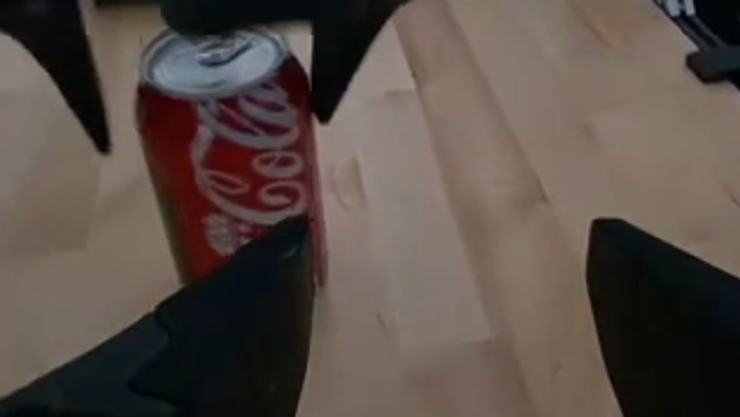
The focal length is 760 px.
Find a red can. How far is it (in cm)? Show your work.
Position in the image: (226, 87)
Endpoints: (150, 166), (314, 151)
Size in the image = sqrt((314 - 150)^2 + (166 - 151)^2) = 165 px
Actual size: about 5.8 cm
Distance from the camera = focal length * actual size / size in the image = 760 * 5.8 / 165 = 26.7 cm
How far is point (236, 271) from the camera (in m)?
0.09
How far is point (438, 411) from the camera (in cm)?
29.1
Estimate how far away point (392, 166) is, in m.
0.41
